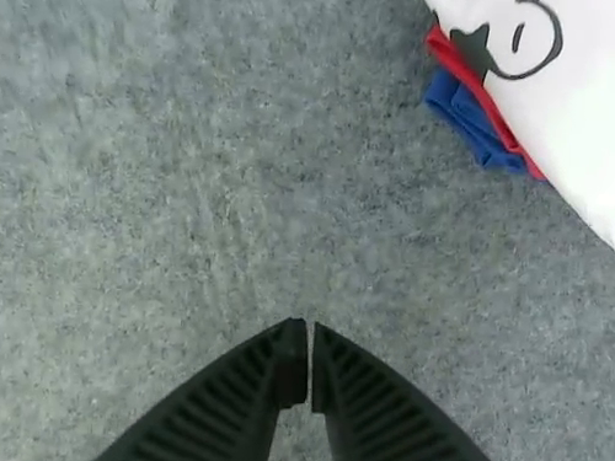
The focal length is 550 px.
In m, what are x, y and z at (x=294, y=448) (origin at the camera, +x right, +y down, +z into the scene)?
(-0.006, 0.102, 0.259)

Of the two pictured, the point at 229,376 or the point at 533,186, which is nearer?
the point at 229,376

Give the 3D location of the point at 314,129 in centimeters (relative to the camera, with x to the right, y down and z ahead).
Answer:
(0.3, -4.5, 24.8)

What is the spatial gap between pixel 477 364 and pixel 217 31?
0.19 metres

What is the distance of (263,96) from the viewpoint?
0.25 meters

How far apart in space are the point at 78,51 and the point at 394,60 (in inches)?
5.29

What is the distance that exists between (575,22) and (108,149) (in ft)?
0.63

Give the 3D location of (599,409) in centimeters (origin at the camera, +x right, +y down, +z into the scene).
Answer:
(14.3, 8.8, 26.2)

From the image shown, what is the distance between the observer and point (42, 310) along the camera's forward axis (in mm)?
257

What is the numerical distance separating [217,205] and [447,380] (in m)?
0.14

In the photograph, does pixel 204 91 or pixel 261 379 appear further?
pixel 204 91

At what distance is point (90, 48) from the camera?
0.24 meters

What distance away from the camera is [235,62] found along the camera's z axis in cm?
24.4

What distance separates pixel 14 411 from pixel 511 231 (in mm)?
243

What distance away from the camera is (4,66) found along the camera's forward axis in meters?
0.24

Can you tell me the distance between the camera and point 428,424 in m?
0.10

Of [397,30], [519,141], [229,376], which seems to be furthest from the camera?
[397,30]

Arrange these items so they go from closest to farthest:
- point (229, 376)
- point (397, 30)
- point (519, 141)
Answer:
point (229, 376), point (519, 141), point (397, 30)

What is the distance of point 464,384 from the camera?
26.0 cm

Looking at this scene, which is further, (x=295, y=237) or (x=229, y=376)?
(x=295, y=237)

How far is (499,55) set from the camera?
19.4 cm

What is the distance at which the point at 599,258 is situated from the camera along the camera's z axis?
256 mm

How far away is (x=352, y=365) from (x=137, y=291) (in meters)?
0.16
